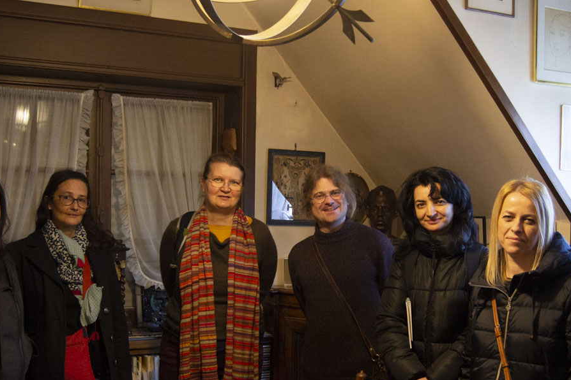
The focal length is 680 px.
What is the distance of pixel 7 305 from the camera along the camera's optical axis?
2557mm

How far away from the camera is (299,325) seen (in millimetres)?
3811

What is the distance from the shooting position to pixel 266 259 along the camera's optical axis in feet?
10.1

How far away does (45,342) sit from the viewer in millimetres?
2704

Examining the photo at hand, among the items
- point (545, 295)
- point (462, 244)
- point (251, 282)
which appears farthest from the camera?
point (251, 282)

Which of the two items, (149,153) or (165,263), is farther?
(149,153)

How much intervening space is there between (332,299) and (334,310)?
0.04m

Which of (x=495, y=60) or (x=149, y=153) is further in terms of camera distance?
(x=149, y=153)

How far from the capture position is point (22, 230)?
403cm

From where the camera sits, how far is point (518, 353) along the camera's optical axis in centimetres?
192

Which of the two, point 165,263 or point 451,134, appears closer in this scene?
point 165,263

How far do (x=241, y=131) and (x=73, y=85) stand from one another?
1026 mm

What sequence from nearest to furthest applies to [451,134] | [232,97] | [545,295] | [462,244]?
[545,295] < [462,244] < [451,134] < [232,97]

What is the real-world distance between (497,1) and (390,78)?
32.1 inches

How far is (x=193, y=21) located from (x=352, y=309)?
230cm

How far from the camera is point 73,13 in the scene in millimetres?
3953

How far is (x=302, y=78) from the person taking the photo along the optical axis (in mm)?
4547

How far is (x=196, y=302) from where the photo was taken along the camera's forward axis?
112 inches

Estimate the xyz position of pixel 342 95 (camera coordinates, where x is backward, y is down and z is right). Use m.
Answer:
(-4.32, -0.59, 0.36)

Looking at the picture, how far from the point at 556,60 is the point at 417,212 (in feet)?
4.51

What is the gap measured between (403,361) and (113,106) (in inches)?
107

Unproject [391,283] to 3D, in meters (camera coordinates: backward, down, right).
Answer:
(-2.44, 0.34, 0.38)

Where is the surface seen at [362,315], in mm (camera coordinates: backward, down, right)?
(-2677, 499, 305)
